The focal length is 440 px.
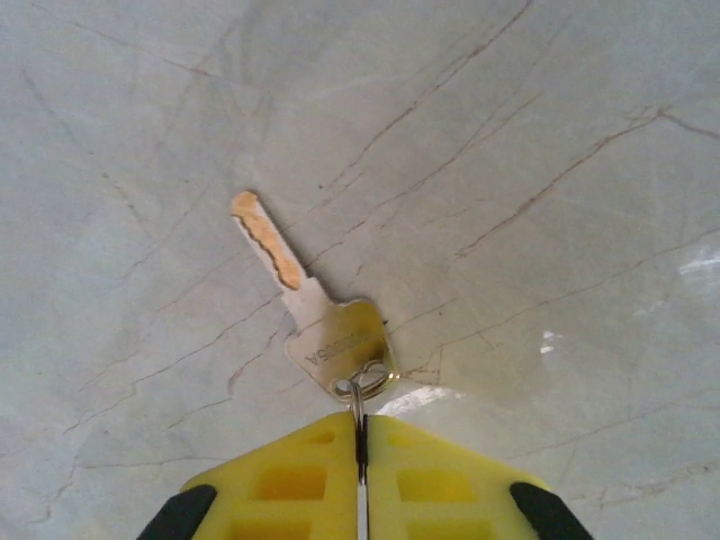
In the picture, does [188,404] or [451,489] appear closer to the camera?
[451,489]

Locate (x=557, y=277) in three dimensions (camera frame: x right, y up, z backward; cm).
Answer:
(3.7, -0.1, -8.0)

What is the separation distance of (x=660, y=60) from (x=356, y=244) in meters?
0.057

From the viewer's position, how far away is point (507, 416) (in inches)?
3.77

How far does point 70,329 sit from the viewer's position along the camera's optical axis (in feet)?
0.429

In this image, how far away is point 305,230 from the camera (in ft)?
0.303

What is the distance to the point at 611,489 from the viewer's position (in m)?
0.095

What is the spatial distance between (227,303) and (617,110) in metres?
0.088

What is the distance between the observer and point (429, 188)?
3.19 inches

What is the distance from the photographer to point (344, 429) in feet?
0.267

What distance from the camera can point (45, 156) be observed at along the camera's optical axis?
0.348ft

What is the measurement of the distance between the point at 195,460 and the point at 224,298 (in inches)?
2.53

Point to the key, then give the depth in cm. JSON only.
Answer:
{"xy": [298, 297], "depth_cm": 10.0}

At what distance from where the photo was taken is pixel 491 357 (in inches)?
3.59

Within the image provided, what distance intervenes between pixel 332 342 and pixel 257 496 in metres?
0.040

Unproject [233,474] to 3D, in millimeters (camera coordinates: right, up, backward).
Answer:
(-18, -31, -67)

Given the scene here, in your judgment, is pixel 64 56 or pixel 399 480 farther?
pixel 64 56

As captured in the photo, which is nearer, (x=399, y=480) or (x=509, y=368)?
(x=399, y=480)
